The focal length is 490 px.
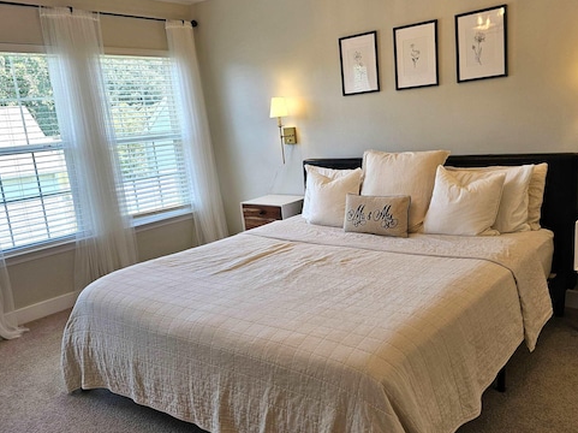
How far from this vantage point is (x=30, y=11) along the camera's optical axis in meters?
3.80

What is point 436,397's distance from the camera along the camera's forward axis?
1.68 meters

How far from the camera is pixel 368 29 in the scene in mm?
3726

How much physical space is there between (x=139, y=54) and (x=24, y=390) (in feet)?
9.69

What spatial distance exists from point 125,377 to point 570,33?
3154 millimetres

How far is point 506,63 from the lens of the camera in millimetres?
3148

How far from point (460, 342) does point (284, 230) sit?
1777 mm

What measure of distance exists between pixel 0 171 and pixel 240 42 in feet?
7.49

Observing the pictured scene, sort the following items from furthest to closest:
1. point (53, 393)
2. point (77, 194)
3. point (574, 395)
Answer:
point (77, 194)
point (53, 393)
point (574, 395)

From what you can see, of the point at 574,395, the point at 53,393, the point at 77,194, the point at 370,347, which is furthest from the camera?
the point at 77,194

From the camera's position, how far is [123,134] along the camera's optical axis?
14.7 feet

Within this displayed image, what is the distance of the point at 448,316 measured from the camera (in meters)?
1.84

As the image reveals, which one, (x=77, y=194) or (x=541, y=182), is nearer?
(x=541, y=182)

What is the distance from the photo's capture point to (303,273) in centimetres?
245

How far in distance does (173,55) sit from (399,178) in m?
2.69

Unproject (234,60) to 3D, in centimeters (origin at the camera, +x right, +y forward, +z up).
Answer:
(-50, 465, 146)

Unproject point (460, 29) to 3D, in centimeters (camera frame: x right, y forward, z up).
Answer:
(116, 328, 126)

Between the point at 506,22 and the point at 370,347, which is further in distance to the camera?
the point at 506,22

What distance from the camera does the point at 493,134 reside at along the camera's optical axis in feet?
10.8

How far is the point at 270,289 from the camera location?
226cm

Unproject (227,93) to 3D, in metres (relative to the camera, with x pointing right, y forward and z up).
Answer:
(-0.59, 4.80, 1.20)

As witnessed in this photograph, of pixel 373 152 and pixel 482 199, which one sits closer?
pixel 482 199

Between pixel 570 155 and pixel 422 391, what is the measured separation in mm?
2007
